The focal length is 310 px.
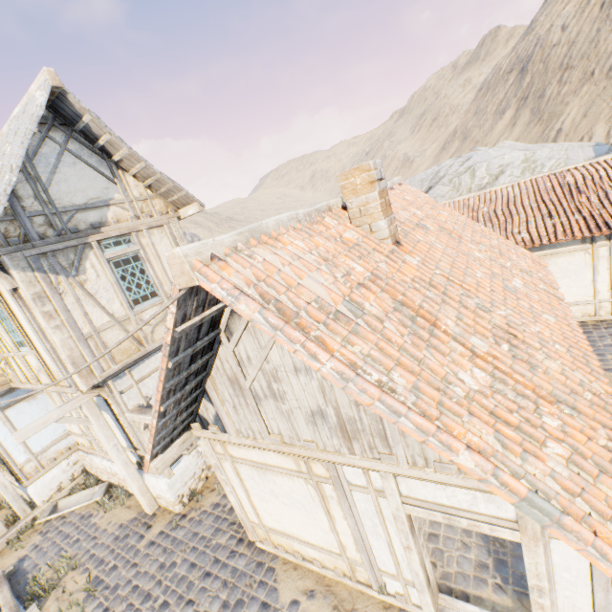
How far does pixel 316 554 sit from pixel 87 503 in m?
7.66

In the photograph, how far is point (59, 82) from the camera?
19.9 feet

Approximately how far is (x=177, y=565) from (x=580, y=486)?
25.1 feet

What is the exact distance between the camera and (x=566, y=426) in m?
2.70

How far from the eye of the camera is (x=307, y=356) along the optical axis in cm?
225

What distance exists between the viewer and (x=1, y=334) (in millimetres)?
7391

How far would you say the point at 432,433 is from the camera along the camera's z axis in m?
2.09

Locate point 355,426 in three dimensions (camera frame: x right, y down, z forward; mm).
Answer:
(564, 1374, 3504)

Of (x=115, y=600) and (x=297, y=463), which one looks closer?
(x=297, y=463)

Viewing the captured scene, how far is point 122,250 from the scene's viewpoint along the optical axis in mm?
7473

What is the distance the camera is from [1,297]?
626 centimetres

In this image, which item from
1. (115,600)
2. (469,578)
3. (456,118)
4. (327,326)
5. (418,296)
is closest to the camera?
(327,326)

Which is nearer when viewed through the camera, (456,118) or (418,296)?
(418,296)

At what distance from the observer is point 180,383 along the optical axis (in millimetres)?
3912

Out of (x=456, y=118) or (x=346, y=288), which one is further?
(x=456, y=118)

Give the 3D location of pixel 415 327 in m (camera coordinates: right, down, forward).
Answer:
(1.07, 0.21, 3.00)

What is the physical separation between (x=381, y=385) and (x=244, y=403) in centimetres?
267

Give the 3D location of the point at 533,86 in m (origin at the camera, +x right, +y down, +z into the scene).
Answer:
(32.93, -31.83, 44.38)

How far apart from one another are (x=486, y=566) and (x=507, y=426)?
13.6 ft

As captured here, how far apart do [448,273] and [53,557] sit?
37.5ft

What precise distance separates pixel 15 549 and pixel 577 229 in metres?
17.9

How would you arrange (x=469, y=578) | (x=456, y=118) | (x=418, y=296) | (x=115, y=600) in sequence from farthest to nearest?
(x=456, y=118) → (x=115, y=600) → (x=469, y=578) → (x=418, y=296)

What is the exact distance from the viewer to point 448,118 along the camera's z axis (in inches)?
2948
